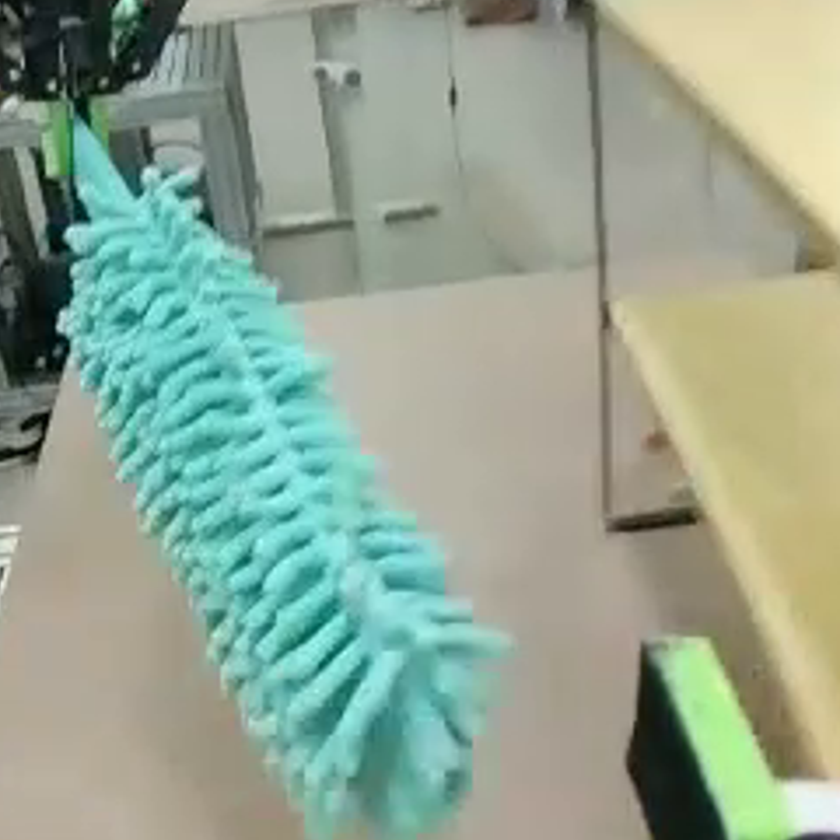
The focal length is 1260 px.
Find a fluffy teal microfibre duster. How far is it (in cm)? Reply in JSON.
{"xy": [355, 663], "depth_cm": 37.0}
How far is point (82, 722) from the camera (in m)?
0.682
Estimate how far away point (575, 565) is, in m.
0.739
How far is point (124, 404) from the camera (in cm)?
49.5
